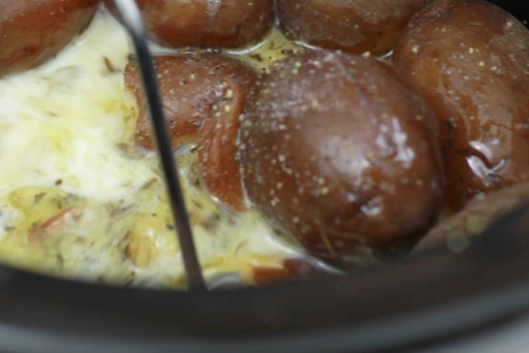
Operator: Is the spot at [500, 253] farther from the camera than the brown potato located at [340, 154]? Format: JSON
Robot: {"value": false}
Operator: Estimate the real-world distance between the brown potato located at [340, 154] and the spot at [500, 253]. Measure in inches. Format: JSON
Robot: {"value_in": 3.4}
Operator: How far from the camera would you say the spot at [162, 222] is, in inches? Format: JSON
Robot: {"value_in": 20.5}
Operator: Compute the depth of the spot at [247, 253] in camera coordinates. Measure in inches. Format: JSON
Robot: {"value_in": 19.9}
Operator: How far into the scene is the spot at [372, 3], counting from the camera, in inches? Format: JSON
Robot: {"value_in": 21.8}
